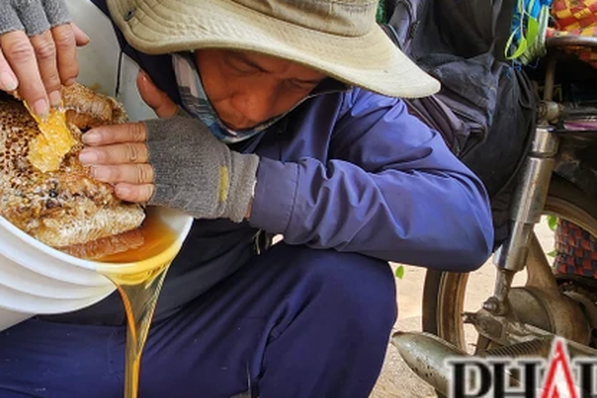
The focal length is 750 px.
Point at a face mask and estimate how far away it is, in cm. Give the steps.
Location: (204, 105)
Endpoints: (172, 68), (248, 138)
Span in the image = √((248 - 172)² + (138 - 68)²) = 103 px
Real span ≈ 10.5 cm
Depth = focal length · real span / span in the image = 750 · 10.5 / 103 = 76.5 cm
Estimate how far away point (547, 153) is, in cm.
97.3
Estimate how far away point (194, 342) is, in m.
0.867
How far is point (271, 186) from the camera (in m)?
0.731
